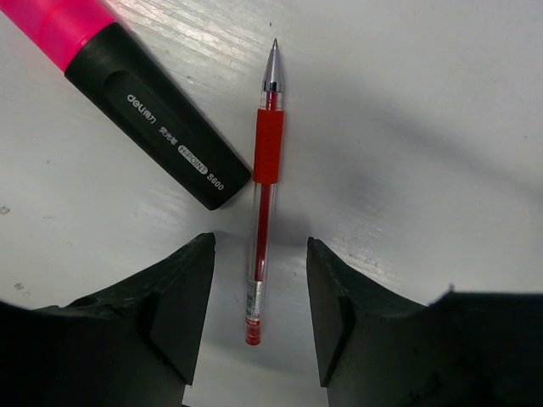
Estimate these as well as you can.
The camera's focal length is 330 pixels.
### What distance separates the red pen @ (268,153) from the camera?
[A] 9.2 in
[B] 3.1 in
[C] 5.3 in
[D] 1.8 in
C

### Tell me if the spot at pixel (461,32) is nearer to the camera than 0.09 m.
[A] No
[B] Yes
A

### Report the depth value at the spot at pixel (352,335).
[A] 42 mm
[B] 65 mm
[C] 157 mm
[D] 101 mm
B

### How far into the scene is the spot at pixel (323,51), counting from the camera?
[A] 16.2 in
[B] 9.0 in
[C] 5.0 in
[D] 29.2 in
C

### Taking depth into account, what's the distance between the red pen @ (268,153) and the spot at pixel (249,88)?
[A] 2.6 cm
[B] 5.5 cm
A

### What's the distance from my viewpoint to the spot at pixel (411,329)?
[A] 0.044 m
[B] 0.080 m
A

